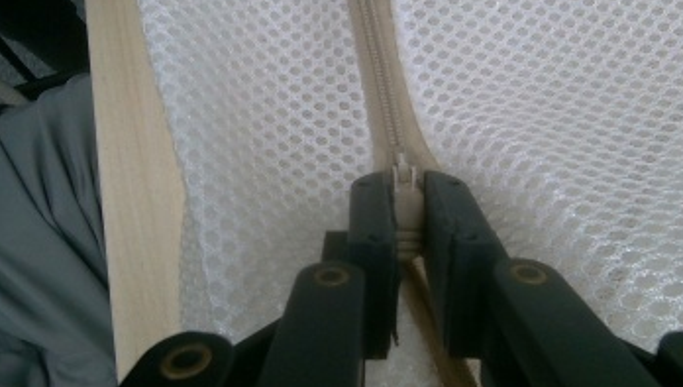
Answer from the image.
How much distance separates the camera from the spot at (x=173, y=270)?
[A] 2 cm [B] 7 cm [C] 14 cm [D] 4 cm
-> [C] 14 cm
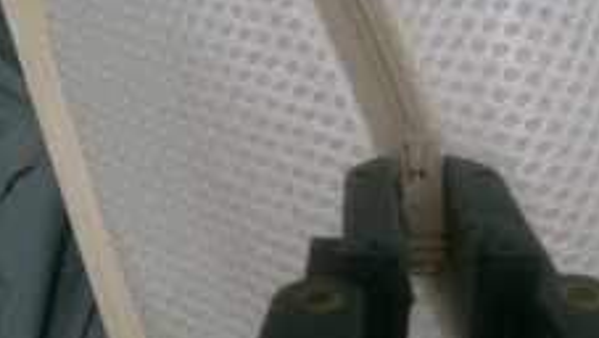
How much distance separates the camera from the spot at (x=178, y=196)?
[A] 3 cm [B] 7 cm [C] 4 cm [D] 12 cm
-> [D] 12 cm
